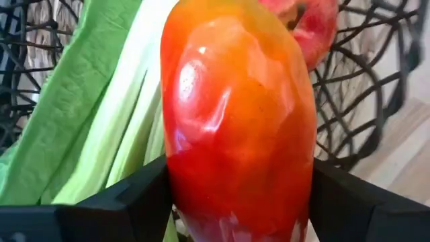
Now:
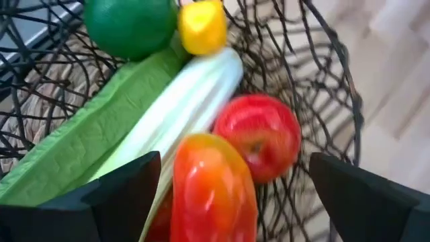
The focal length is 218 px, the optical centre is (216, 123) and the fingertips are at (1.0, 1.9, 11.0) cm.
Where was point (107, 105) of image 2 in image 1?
[85, 33]
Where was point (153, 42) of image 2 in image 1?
out of view
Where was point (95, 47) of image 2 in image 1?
out of view
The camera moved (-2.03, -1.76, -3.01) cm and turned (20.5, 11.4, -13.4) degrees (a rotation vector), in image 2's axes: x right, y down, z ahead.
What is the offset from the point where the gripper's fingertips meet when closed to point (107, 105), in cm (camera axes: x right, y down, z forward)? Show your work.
Match in image 1: (85, 33)
Lens distortion: small
Corrected for the turn = (85, 33) rotated by (-20.5, -11.4, 13.4) degrees = (54, 76)
Parallax in x = 54 - 107 = -53 px
Pixels from centre = 54 - 216 = -162 px
Depth = (focal length * move right - pixels from centre * move ahead) / parallax = (218 * (-2.03) - (-162) * (-3.01)) / (-53) = (-442.54 - 487.62) / (-53) = -930.16 / (-53) = 17.6 cm
Right of the camera = (x - centre x) * depth / focal length = (107 - 216) * 17.6 / 218 = -8.8 cm
Down from the camera = (y - centre y) * depth / focal length = (105 - 123) * 17.6 / 218 = -1.5 cm
Offset = (right, down, depth) - fingertips = (-8.8, -1.5, 17.6) - (1.0, 1.9, 11.0) = (-9.8, -3.4, 6.6) cm
Between the fingers? no
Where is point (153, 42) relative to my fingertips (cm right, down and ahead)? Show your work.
Match in image 1: out of view, so can't triangulate
Estimated depth ~ 19.8 cm
Right of the camera = (x - centre x) * depth / focal length = (153 - 216) * 19.8 / 218 = -5.7 cm
Down from the camera = (y - centre y) * depth / focal length = (42 - 123) * 19.8 / 218 = -7.4 cm
Offset = (right, down, depth) - fingertips = (-5.7, -7.4, 19.8) - (1.0, 1.9, 11.0) = (-6.7, -9.3, 8.8) cm
Between the fingers? no
